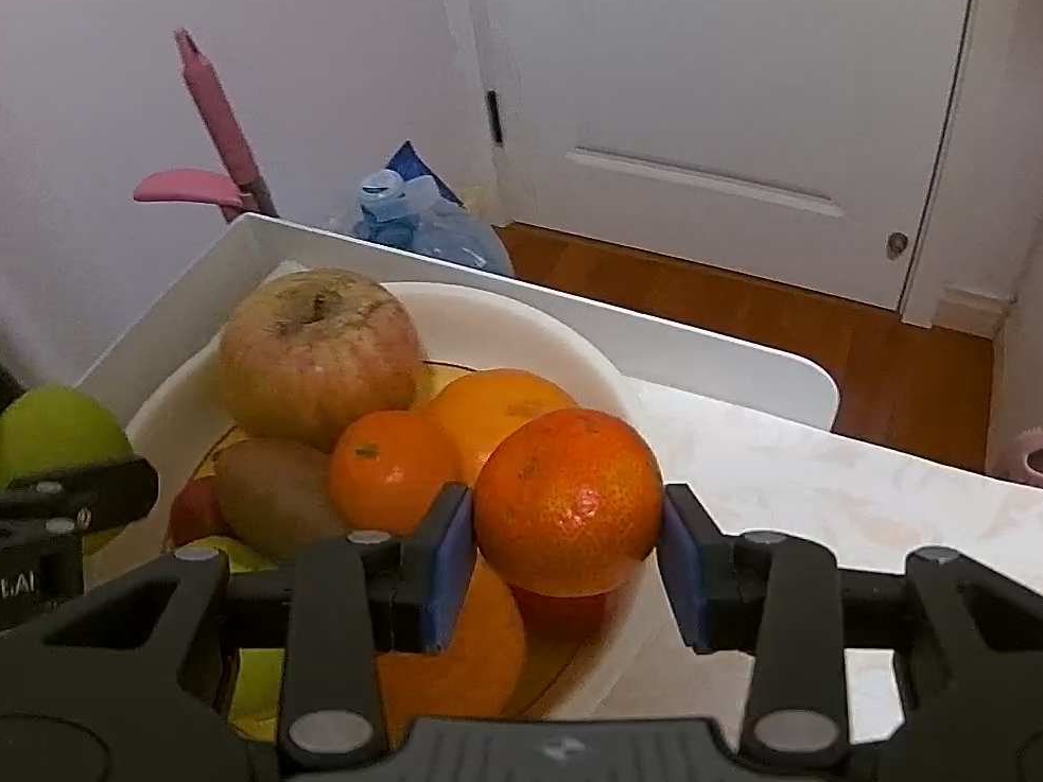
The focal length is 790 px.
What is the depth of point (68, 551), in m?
0.14
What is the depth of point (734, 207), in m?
1.33
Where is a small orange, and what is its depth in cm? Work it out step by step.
Position in the image: (393, 459)
Endpoints: (343, 519), (434, 420)
Size in the image = √((434 − 343)² + (519 − 420)²) = 134 px
True size ≈ 3.8 cm
Depth = focal length × true size / size in the image = 790 × 3.8 / 134 = 22.4 cm
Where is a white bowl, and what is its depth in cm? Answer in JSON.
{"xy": [464, 326], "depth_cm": 30.5}
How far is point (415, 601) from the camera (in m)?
0.09
